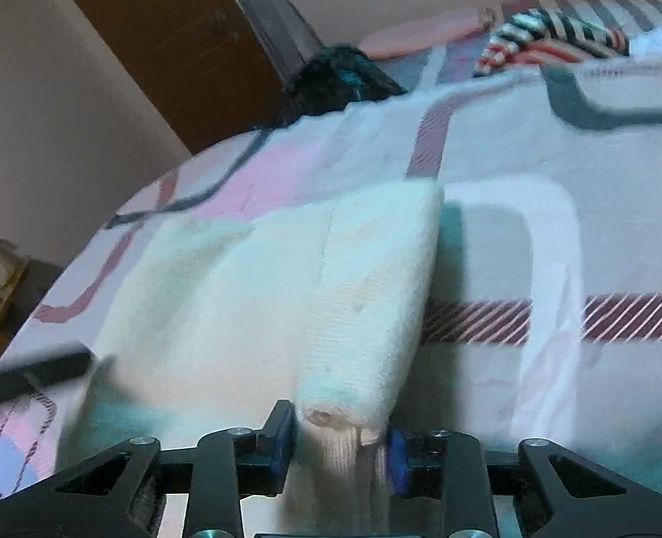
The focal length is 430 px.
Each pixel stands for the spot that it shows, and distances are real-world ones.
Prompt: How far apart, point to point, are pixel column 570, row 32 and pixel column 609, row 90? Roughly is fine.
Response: 53 cm

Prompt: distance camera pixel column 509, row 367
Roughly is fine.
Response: 13 cm

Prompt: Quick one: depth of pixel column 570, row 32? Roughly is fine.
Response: 58 cm

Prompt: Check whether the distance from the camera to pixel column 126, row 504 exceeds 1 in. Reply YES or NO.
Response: YES

